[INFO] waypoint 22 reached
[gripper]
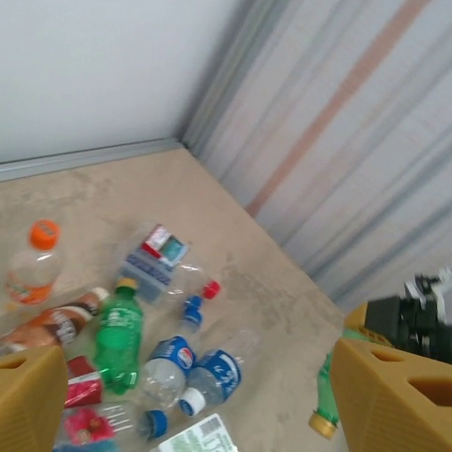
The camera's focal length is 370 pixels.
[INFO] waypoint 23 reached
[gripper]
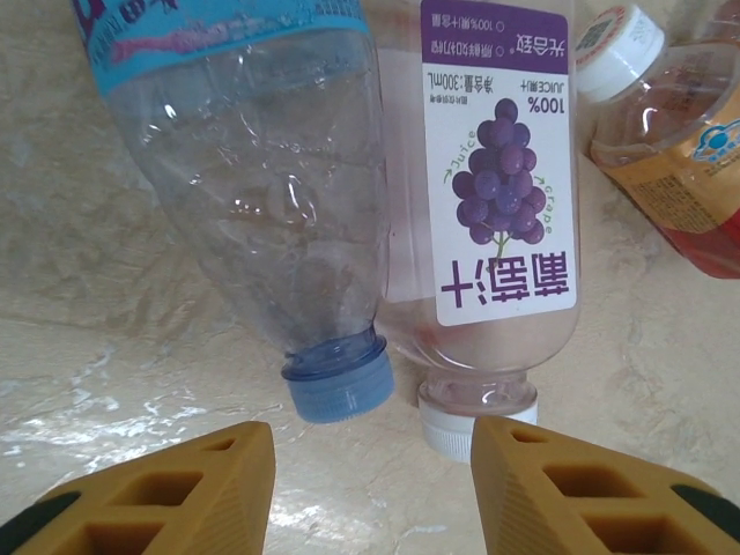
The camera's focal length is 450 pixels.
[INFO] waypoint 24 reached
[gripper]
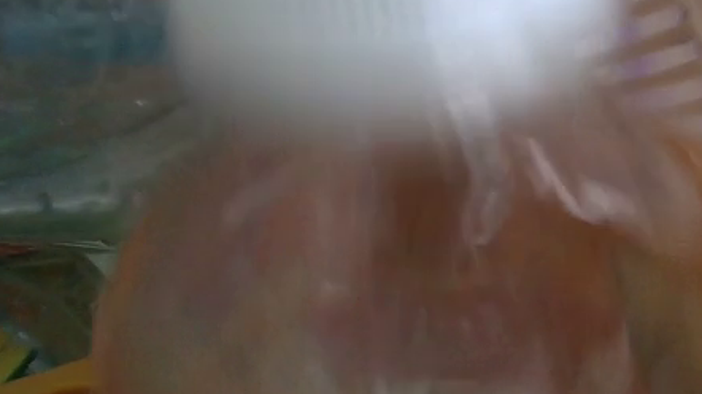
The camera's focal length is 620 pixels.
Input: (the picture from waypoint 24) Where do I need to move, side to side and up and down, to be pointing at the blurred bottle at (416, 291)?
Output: 3 mm left / 27 mm up
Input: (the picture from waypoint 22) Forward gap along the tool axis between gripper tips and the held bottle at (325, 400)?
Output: 235 mm
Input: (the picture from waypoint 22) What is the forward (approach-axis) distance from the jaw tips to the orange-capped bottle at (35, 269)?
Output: 286 mm
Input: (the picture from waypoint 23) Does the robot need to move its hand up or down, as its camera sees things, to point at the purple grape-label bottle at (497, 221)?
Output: Up
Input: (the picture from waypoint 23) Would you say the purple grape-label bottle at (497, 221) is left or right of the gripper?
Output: Right
